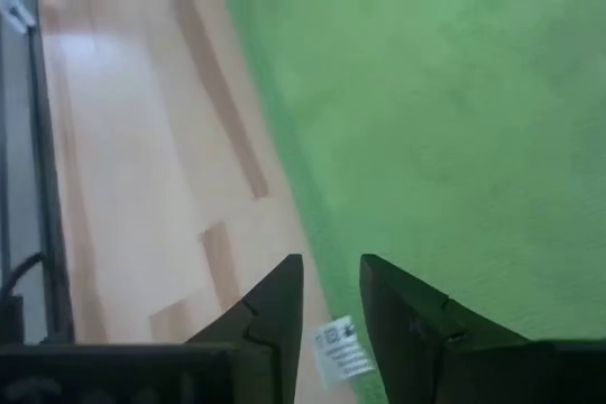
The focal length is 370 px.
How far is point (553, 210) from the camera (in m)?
0.125
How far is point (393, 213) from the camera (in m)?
0.148
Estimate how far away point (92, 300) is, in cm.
21.0
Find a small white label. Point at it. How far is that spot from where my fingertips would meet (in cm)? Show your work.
Where the fingertips would meet: at (331, 265), depth ~ 10.9 cm
Small white label: at (342, 348), depth ~ 14.4 cm
Forward = object depth - fingertip depth = 14.4 - 10.9 = 3.5 cm
Right of the fingertips ~ 0.8 cm
Down from the fingertips ~ 3.9 cm
Total distance = sqrt(forward**2 + right**2 + down**2) = sqrt(3.5**2 + 0.8**2 + 3.9**2) = 5.3 cm
